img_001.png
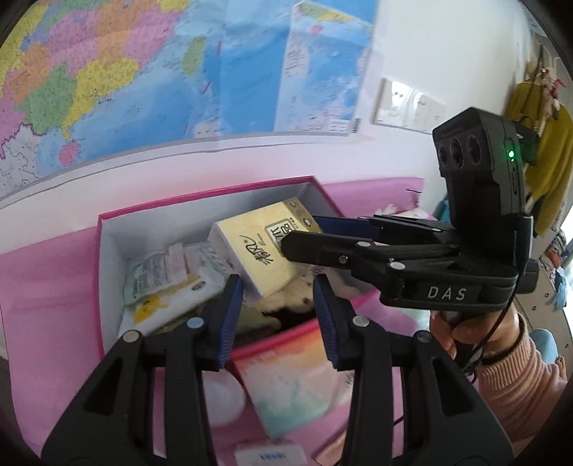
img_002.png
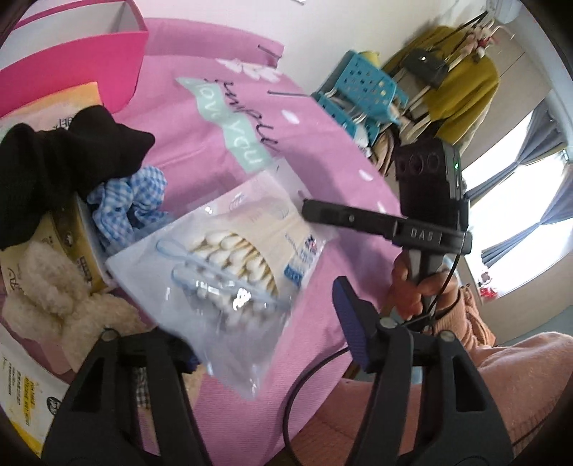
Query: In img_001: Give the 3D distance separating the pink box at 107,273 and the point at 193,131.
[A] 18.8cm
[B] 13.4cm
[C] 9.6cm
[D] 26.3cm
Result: A
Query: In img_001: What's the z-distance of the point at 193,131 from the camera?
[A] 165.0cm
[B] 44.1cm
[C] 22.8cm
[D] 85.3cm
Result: C
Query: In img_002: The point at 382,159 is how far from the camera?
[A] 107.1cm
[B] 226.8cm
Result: A
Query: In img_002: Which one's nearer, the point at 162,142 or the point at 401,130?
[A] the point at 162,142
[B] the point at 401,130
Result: A
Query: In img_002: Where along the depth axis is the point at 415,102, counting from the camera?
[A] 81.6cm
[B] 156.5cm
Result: A
